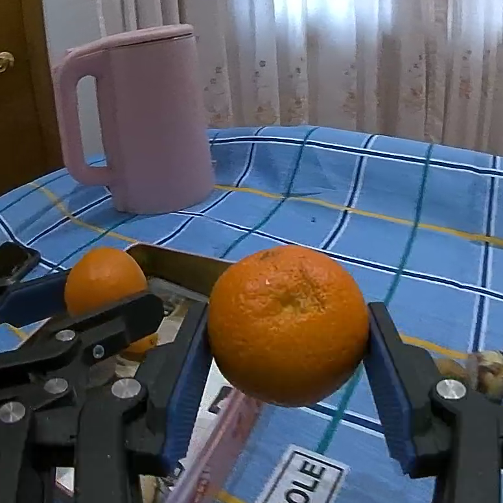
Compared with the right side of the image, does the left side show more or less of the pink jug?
More.
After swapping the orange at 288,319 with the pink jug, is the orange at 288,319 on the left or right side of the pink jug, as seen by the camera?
Left.
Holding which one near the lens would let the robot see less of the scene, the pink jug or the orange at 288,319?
The pink jug.
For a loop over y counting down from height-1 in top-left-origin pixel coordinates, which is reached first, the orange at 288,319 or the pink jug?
The orange.
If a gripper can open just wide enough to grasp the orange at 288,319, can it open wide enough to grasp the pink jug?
No.
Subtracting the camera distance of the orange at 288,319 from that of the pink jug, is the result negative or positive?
Positive.
